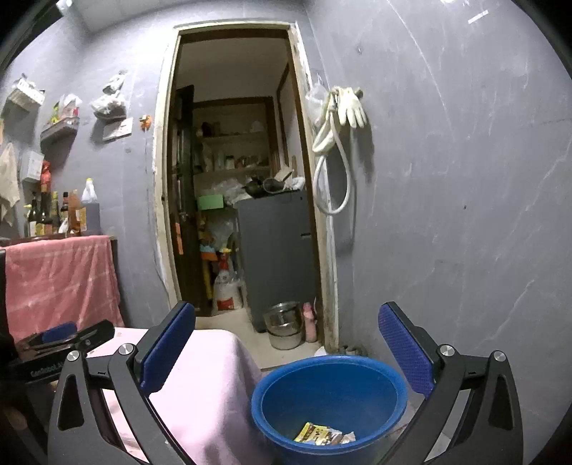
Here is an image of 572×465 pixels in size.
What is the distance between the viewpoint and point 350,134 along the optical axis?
0.843 m

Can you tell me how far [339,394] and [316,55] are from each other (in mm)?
1468

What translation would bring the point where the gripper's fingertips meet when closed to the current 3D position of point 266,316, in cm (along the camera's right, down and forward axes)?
(-9.4, 38.5, 100.2)

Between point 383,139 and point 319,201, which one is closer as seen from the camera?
point 383,139

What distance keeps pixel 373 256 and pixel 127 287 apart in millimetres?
1059

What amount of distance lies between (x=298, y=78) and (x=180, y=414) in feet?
4.335

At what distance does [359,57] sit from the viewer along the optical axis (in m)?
0.619

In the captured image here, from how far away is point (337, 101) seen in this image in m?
0.759

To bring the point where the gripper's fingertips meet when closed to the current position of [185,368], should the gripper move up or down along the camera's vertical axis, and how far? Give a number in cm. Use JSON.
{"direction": "down", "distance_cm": 18.6}

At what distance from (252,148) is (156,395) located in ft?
7.410

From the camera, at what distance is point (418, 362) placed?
6.4cm

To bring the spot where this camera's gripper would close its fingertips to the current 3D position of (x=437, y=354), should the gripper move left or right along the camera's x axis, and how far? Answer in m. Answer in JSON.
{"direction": "right", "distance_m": 0.058}

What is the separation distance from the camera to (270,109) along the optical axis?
81.28 inches

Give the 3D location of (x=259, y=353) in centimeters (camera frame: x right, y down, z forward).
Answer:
(-13.6, 63.8, 110.1)

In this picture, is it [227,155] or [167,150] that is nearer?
[167,150]

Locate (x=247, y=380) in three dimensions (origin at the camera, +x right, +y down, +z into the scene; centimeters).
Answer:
(-7.3, 28.5, 37.3)

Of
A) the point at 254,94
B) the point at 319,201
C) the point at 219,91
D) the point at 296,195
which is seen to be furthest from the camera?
the point at 254,94

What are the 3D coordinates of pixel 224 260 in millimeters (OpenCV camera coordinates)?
(-498, 189, 1792)

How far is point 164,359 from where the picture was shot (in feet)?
0.231

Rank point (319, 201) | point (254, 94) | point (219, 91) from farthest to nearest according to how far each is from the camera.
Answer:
point (254, 94) → point (219, 91) → point (319, 201)

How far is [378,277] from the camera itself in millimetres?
795

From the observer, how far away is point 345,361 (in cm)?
40.9

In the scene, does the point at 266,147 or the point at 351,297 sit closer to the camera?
the point at 351,297

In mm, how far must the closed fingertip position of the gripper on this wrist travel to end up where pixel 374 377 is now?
378

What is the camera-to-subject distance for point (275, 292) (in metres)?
1.314

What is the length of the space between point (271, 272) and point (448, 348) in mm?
1261

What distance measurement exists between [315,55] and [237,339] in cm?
135.3
